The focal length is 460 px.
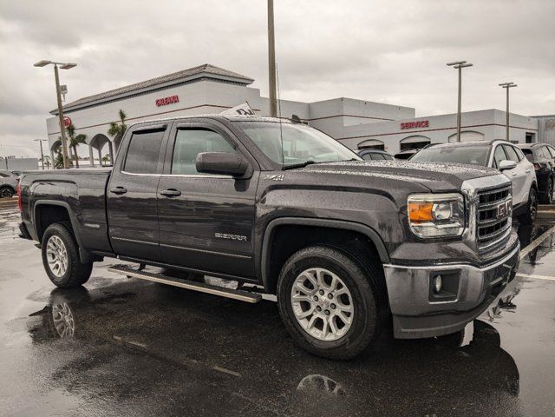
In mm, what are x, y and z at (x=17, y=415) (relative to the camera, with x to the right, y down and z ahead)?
(-1635, 1302, 2908)

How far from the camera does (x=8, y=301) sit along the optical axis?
17.8ft

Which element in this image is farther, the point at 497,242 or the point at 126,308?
the point at 126,308

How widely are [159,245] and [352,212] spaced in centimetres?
214

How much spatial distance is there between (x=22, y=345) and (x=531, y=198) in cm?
901

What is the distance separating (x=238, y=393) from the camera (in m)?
3.09

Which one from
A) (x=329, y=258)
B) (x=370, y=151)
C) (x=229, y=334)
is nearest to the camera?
(x=329, y=258)

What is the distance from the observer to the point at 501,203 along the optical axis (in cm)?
376

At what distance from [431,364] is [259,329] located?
154 centimetres

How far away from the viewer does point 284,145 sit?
432 cm

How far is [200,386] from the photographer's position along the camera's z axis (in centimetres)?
320

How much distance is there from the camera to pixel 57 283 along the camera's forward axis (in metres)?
5.88

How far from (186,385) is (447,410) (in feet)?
5.62

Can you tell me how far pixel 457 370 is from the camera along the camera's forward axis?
335cm

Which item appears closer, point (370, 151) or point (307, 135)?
point (307, 135)

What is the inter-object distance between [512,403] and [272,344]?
6.00 ft

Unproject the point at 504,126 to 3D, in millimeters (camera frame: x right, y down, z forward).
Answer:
(20500, -7408, 41750)

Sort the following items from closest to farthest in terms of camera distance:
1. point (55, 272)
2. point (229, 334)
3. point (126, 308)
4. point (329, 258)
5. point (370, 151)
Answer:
1. point (329, 258)
2. point (229, 334)
3. point (126, 308)
4. point (55, 272)
5. point (370, 151)

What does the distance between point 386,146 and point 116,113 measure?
1028 inches

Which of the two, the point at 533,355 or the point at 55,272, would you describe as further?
the point at 55,272

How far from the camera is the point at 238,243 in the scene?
13.0 ft

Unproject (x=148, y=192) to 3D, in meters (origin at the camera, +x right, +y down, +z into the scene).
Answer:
(-1.28, -0.16, 4.60)

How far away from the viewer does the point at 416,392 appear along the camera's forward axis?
306 centimetres
